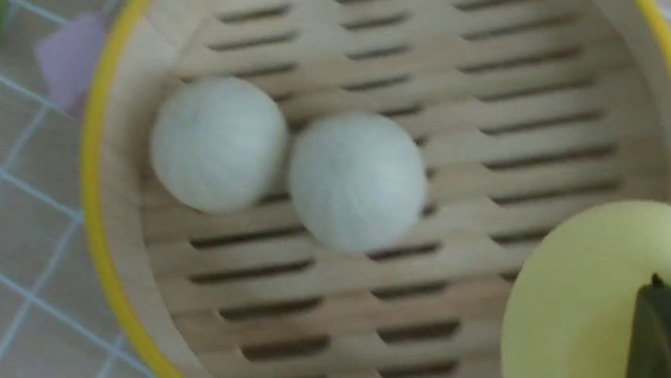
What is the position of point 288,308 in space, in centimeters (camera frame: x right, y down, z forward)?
(-1.8, 4.6, 27.5)

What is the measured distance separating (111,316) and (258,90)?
12.7 cm

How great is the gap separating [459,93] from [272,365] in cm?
13.0

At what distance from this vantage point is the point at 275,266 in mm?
281

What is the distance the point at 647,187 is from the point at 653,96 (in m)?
0.034

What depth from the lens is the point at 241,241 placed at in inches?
11.21

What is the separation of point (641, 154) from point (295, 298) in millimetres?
141

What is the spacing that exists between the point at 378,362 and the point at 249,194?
78mm

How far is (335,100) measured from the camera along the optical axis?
0.298 m

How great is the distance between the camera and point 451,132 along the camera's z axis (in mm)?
281

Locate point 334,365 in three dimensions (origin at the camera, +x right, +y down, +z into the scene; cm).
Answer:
(0.0, 6.4, 26.2)

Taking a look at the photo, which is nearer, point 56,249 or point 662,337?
point 662,337

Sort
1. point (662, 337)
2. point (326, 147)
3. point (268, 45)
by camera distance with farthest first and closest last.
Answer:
point (268, 45) → point (326, 147) → point (662, 337)

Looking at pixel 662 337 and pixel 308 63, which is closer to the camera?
pixel 662 337

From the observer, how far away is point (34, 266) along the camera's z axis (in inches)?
13.74

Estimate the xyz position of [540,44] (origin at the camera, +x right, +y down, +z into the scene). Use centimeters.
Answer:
(8.4, -5.9, 28.1)

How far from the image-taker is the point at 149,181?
30.0 cm

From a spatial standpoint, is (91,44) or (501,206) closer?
(501,206)

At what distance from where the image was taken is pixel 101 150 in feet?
0.914

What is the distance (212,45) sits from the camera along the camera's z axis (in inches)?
12.49

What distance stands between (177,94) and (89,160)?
0.041 m

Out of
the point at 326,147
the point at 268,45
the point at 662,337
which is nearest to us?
the point at 662,337

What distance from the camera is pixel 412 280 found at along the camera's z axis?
26.3 centimetres
